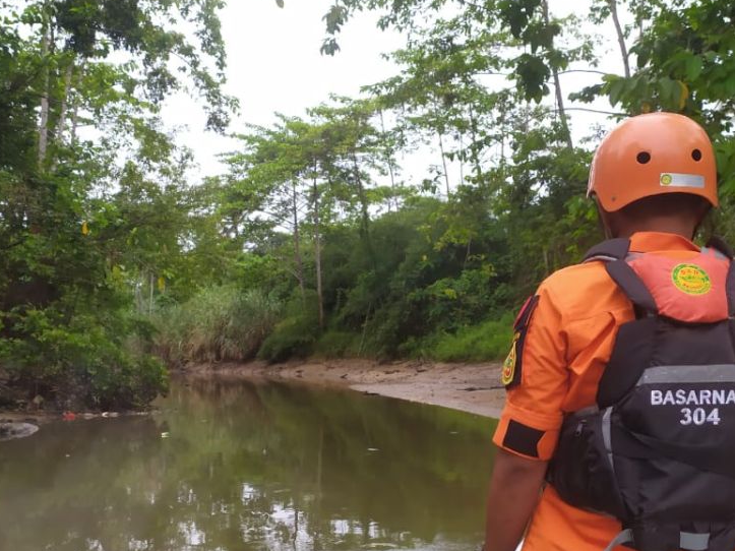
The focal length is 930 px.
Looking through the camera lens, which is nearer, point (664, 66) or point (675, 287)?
point (675, 287)

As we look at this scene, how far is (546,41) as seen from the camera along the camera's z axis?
389 cm

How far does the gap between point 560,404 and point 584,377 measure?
0.20 feet

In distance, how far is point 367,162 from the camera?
86.4 feet

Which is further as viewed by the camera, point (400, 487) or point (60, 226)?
point (60, 226)

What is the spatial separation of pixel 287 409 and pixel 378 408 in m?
1.64

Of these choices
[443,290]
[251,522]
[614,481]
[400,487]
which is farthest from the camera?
[443,290]

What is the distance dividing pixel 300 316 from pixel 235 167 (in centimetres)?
515

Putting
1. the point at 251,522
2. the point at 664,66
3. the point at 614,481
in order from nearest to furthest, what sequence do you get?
the point at 614,481
the point at 664,66
the point at 251,522

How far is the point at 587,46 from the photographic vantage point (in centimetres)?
1721

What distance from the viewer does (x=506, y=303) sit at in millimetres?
21777

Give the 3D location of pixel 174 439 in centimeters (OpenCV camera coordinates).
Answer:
(-240, 204, 1149)

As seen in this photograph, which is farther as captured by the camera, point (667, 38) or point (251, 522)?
point (251, 522)

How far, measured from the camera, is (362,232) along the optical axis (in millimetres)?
26798

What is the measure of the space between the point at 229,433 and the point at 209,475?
353 centimetres

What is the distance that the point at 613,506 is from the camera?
1474 millimetres

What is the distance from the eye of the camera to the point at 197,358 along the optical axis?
29.9 meters

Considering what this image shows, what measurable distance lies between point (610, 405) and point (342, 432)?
1077 centimetres

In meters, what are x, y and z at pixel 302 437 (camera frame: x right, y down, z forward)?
(-0.82, 2.06, 11.73)

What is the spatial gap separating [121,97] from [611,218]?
16.5m

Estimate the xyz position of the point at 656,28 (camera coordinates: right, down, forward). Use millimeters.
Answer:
(1453, -1239, 4674)

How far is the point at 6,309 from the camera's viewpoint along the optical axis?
1456cm

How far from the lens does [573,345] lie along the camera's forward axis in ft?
4.96
